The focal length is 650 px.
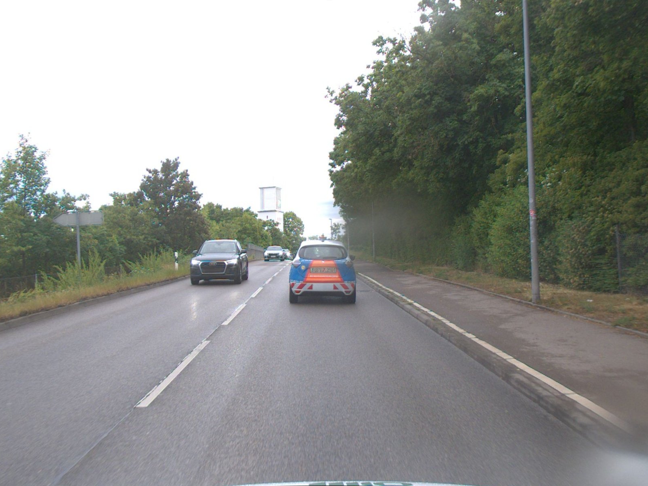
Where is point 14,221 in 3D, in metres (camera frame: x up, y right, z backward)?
(0.88, -13.14, -27.80)

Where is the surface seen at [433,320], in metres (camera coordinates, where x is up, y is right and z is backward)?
(-1.36, 2.01, -12.03)

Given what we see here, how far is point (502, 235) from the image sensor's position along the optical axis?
19.9 metres

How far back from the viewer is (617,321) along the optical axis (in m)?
10.0

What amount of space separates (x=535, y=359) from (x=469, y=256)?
60.2 ft

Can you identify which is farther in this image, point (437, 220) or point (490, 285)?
point (437, 220)

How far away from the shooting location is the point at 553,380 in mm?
6737

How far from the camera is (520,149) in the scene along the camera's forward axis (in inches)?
815

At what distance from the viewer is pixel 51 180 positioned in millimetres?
30588

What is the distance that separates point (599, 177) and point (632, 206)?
224cm

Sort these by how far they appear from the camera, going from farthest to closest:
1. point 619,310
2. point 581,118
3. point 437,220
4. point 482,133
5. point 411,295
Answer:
point 437,220 > point 482,133 > point 411,295 > point 581,118 > point 619,310

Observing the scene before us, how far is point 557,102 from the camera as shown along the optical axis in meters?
15.1

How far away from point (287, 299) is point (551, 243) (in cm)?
714

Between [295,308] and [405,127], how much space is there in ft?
44.4

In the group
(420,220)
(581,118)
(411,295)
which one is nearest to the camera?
(581,118)

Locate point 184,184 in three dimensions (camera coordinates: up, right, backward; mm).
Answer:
(3364, -8423, -39439)

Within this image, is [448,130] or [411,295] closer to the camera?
[411,295]

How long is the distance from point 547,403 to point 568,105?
10411 mm

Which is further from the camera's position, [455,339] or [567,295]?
[567,295]

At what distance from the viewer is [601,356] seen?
309 inches

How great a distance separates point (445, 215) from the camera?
3357 cm

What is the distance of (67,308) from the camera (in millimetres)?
14506

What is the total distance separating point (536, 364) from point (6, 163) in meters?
28.2
